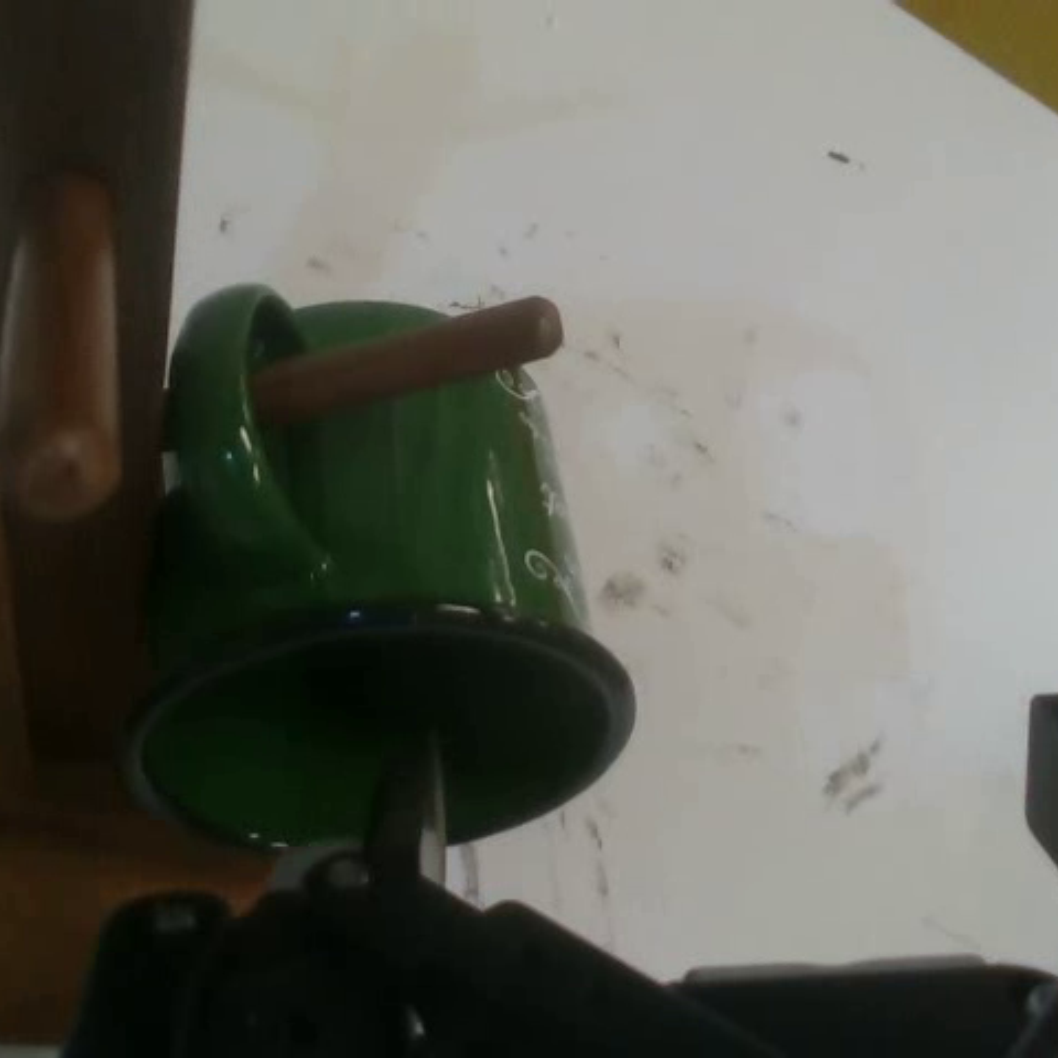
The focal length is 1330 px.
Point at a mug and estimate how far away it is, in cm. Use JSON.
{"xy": [366, 578], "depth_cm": 20.5}
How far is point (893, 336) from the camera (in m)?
0.453
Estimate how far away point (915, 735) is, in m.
0.378
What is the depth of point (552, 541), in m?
0.236
